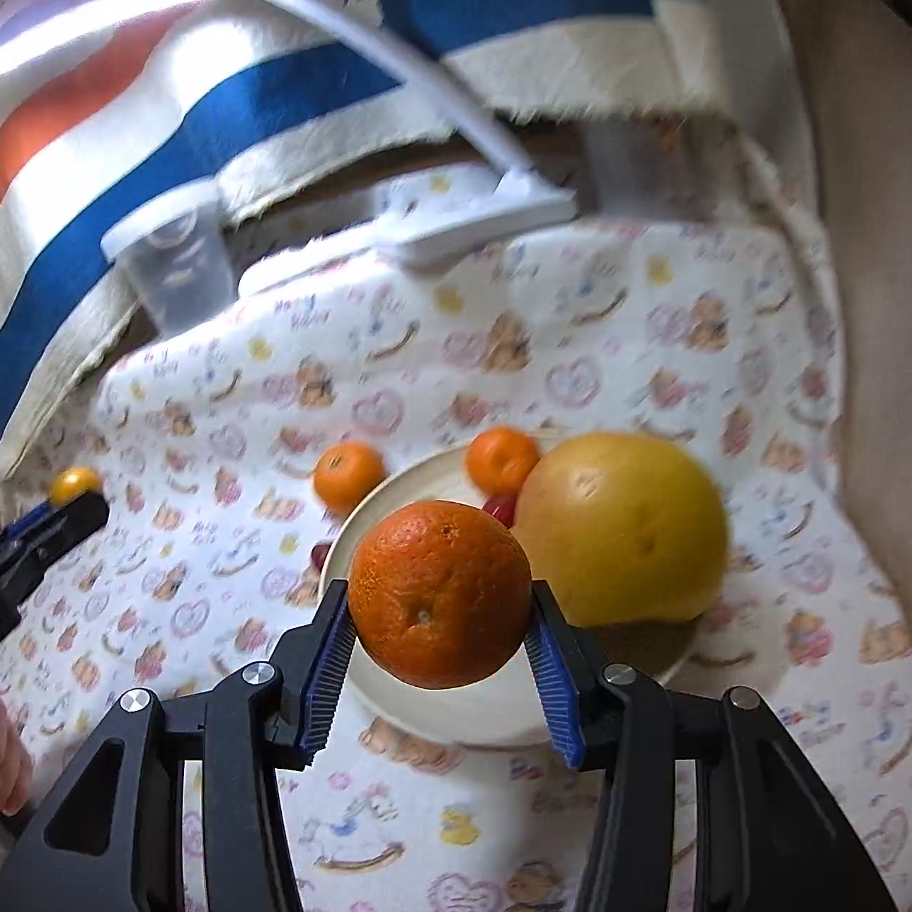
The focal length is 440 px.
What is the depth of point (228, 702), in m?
0.066
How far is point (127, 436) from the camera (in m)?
0.329
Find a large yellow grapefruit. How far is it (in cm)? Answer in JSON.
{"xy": [624, 528], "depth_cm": 13.1}
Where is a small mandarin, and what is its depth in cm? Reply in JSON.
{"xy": [500, 461], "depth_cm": 24.3}
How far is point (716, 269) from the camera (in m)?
0.206
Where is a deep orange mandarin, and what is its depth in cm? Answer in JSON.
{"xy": [440, 592], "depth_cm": 9.6}
